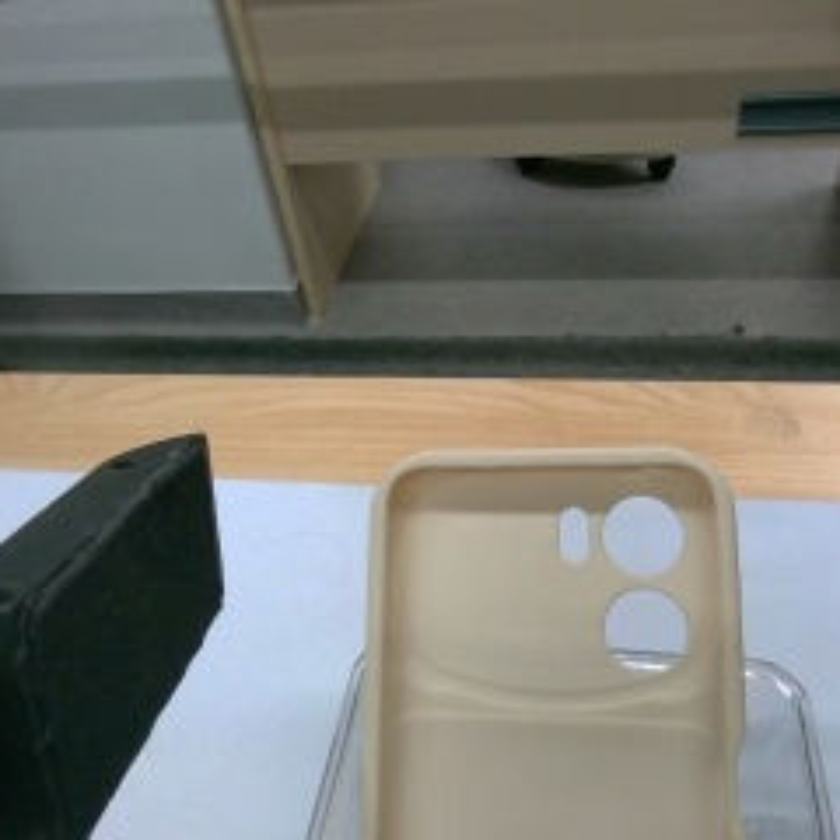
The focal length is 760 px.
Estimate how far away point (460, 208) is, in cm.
187.5
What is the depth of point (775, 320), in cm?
142.6
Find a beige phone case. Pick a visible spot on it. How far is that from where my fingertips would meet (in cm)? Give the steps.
Where the fingertips would meet: at (538, 463), depth ≈ 11.2 cm
Beige phone case: at (551, 684), depth ≈ 17.0 cm
Ahead = object depth − fingertip depth = 17.0 − 11.2 = 5.8 cm
Right of the fingertips ≈ 0.8 cm
Down from the fingertips ≈ 5.3 cm
Distance = √(ahead² + right² + down²) = √(5.8² + 0.8² + 5.3²) = 7.9 cm
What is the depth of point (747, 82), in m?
1.161
